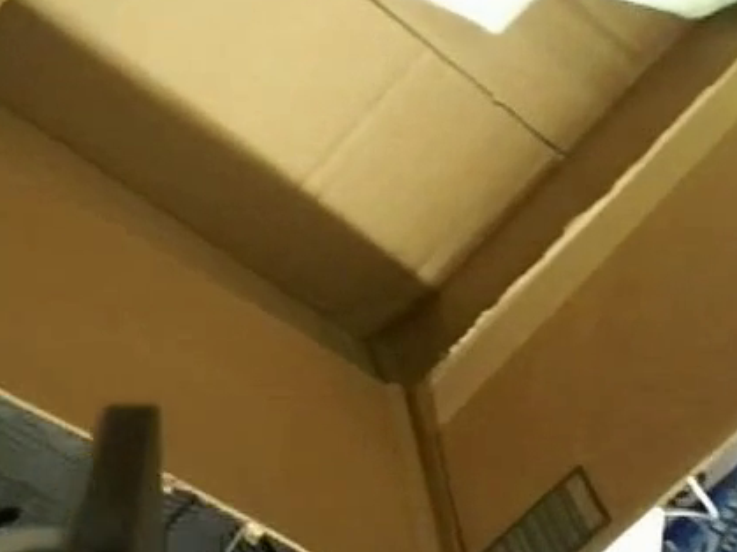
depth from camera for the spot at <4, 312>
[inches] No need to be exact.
Somewhere near 21 in.
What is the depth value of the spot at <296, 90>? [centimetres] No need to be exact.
About 72 cm from the camera.
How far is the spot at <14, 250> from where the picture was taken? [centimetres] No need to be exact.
It's roughly 57 cm from the lens.
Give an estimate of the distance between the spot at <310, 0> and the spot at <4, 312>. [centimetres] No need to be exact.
Just about 26 cm.
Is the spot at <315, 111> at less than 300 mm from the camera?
No.
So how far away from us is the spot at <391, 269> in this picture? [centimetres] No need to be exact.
Its depth is about 79 cm.
